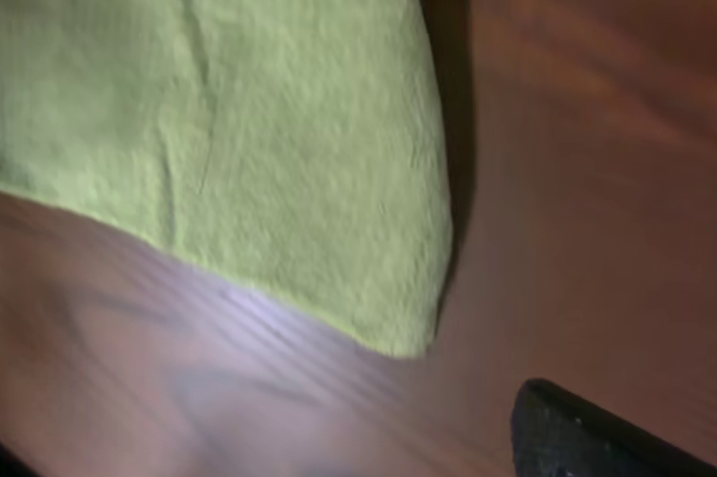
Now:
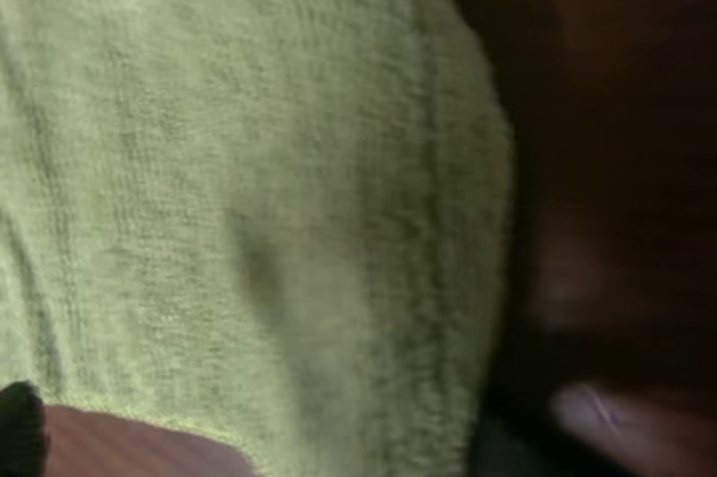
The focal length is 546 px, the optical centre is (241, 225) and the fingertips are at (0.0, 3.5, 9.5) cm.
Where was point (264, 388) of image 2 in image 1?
[312, 279]
